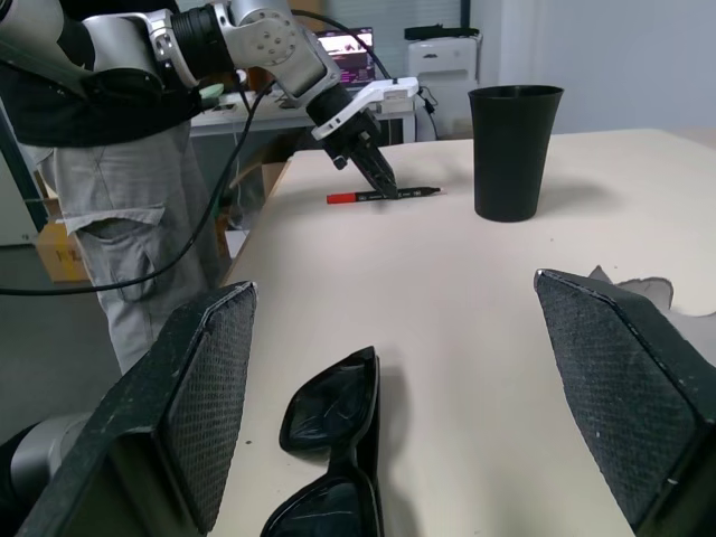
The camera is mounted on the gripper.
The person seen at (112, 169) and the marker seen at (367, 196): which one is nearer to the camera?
The marker.

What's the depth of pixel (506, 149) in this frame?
Roughly 383 millimetres.

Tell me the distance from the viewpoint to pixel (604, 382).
Roughly 75 millimetres.

